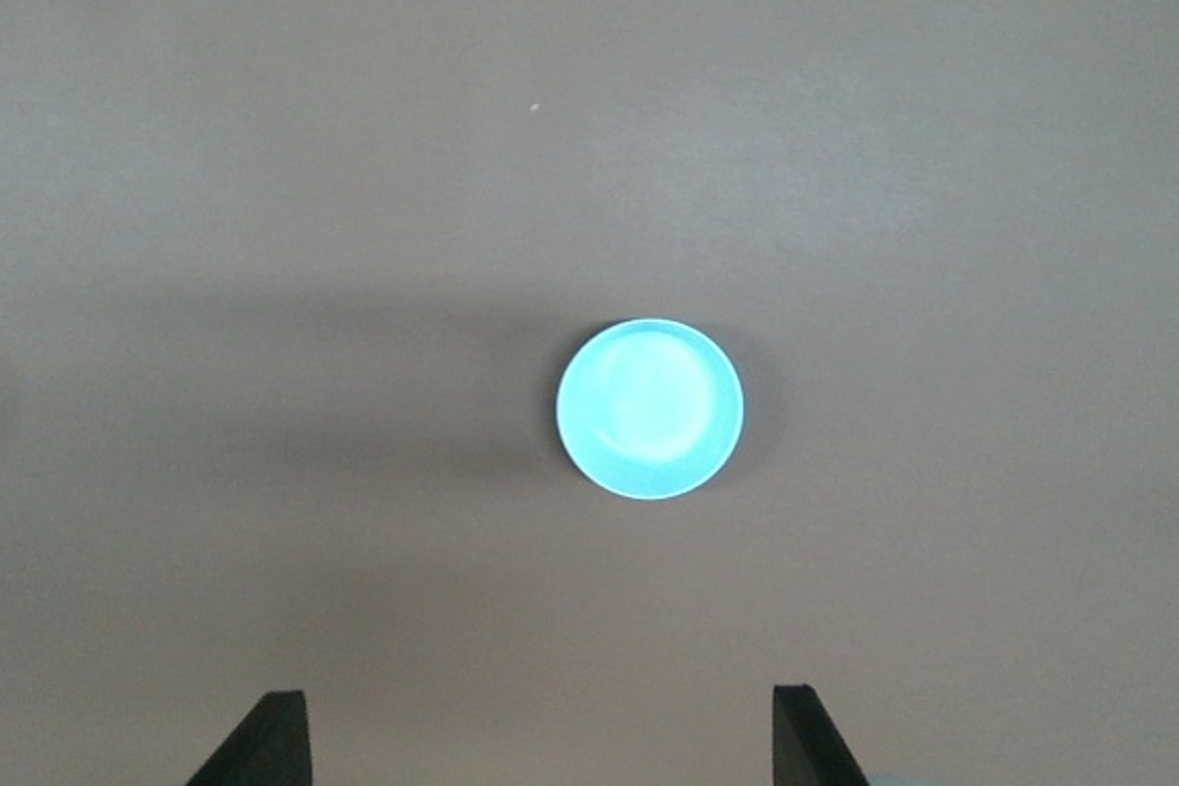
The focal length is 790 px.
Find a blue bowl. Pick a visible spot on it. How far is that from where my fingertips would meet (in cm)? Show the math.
Where the fingertips would meet: pixel (541, 701), depth ≈ 16.4 cm
Blue bowl: pixel (650, 396), depth ≈ 54.8 cm
Ahead = object depth − fingertip depth = 54.8 − 16.4 = 38.4 cm
Right of the fingertips ≈ 5.0 cm
Down from the fingertips ≈ -7.3 cm
Straight-line distance = √(ahead² + right² + down²) = √(38.4² + 5.0² + (-7.3)²) = 39.4 cm
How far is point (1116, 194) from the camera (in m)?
0.506
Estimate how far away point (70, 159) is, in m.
0.535
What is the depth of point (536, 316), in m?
0.544
